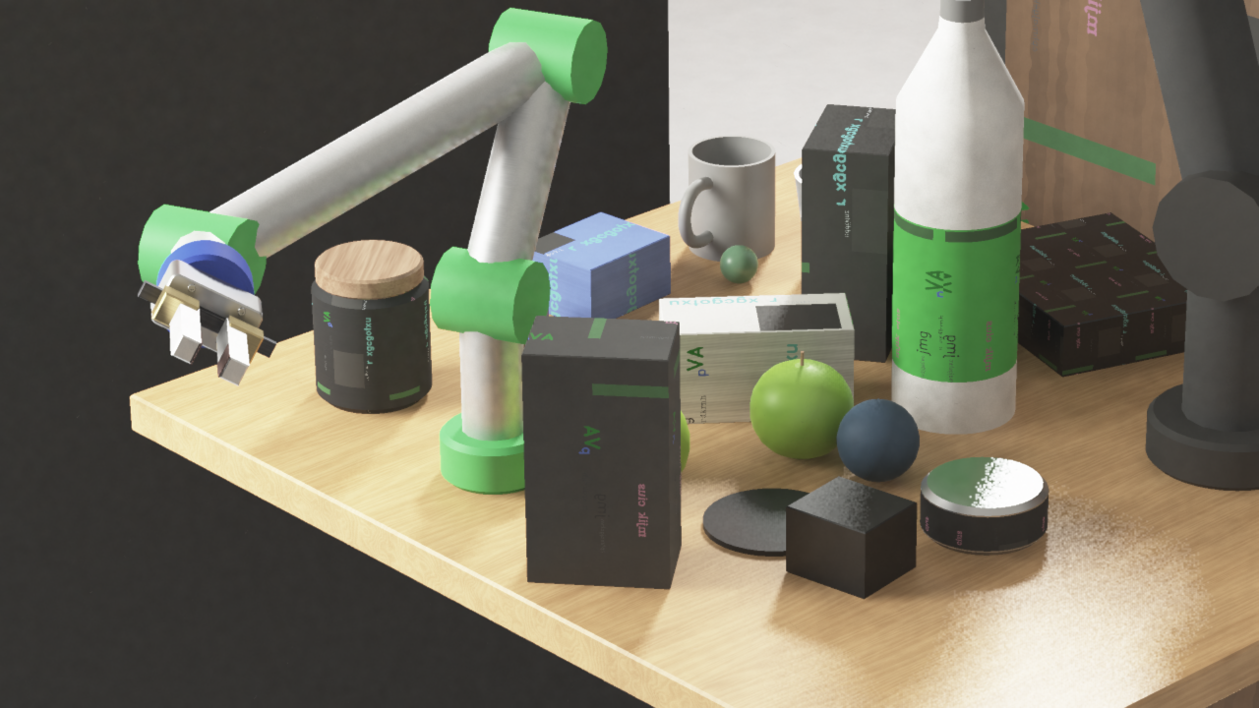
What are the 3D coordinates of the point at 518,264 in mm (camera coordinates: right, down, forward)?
(-74, -60, 2758)

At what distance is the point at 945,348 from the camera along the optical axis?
2.857 meters

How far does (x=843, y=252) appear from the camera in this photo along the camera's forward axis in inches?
116.76

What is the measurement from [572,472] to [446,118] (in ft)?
0.862

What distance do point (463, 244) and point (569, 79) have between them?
0.673 m

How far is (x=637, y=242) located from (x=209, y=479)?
455mm

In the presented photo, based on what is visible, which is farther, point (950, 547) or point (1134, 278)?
point (1134, 278)

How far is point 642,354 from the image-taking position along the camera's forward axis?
261.5cm

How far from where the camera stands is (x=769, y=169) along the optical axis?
3.154m

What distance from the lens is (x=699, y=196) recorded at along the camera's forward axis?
3.158 meters

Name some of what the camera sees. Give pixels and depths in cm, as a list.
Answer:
- mug (729, 197): 314.6 cm
- bottle (957, 230): 281.9 cm

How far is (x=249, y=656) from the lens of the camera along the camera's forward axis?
11.164ft

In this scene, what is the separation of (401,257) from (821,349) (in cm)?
30.6

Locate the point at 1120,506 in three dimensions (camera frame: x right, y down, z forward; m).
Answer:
(0.332, 0.103, 2.776)

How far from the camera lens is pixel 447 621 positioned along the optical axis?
11.642 ft

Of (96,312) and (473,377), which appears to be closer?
(473,377)

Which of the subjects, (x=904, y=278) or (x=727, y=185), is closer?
(x=904, y=278)

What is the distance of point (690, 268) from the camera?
3.158 m
